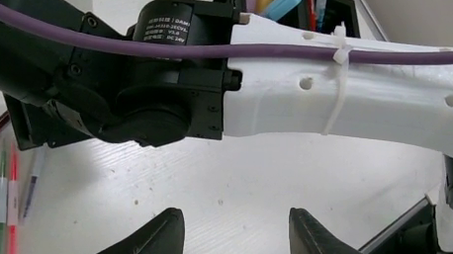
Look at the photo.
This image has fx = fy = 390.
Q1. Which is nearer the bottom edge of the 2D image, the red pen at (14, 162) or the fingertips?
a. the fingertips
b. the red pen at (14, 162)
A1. a.

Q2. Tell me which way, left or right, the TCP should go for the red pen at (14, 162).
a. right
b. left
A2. b.

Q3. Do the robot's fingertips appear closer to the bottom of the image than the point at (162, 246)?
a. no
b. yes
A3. a.

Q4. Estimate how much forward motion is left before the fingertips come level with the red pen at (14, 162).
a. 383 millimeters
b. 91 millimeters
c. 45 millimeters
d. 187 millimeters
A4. d.

